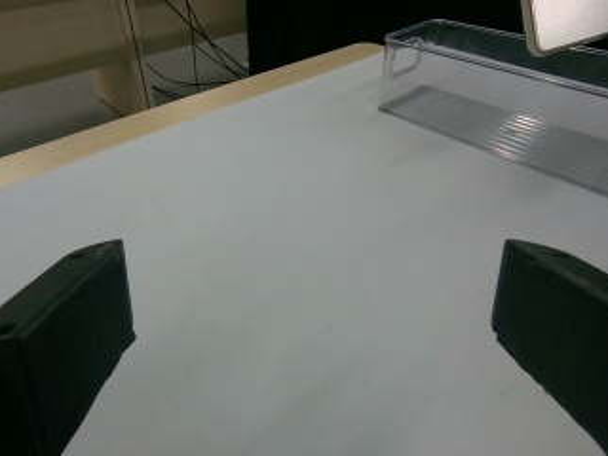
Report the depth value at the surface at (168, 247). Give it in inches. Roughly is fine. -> 11 inches
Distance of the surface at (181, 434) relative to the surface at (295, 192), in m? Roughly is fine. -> 0.20 metres
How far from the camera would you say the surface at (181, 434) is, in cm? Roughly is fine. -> 18 centimetres
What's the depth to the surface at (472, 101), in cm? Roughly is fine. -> 41 centimetres
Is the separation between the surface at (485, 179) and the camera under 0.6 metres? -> yes
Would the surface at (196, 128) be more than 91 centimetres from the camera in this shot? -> no
